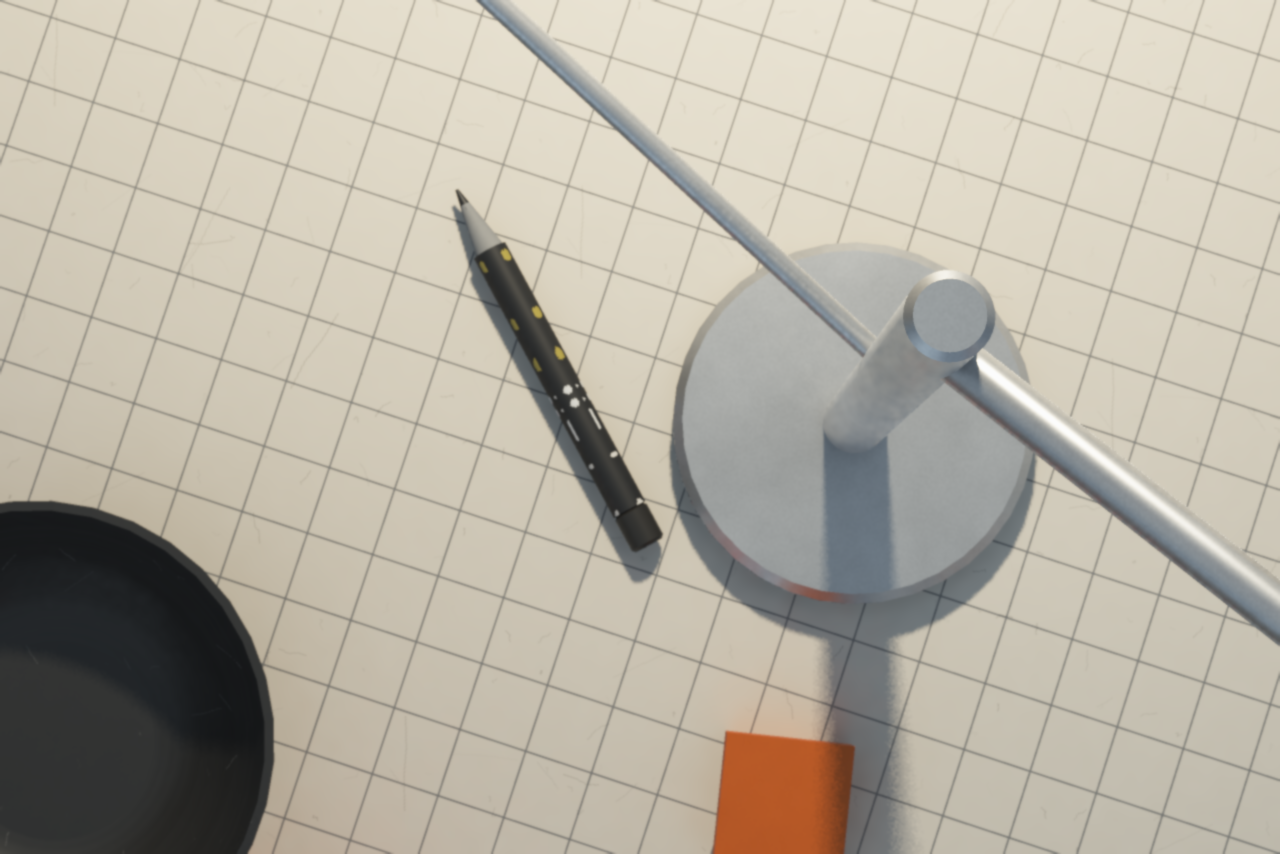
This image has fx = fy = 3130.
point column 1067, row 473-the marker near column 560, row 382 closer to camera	point column 1067, row 473
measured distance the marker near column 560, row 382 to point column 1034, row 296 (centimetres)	15.5
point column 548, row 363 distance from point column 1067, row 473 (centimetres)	31.5
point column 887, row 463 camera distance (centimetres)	98.5
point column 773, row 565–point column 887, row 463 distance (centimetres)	4.8
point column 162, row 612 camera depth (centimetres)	98.0
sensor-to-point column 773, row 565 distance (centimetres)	98.3
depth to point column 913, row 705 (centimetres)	99.3
